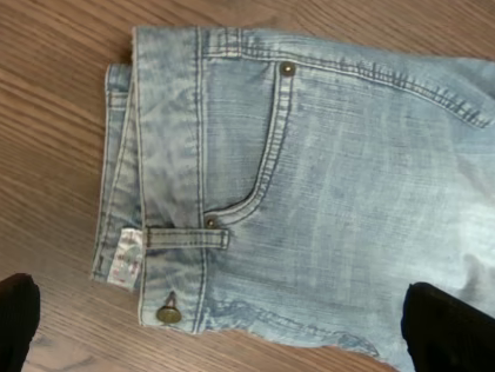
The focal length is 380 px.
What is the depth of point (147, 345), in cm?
28.5
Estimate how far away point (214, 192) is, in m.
0.270
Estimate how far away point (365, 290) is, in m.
0.288
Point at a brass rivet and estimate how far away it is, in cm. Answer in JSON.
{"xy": [288, 66], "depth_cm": 26.7}
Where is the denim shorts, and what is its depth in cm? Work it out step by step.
Pixel: (333, 171)
Edges: (334, 345), (376, 50)
Apparent size = √((376 − 334)² + (345 − 50)²) = 298 px
True size ≈ 22.4 cm
Distance = focal length × true size ÷ apparent size = 380 × 22.4 ÷ 298 = 28.6 cm
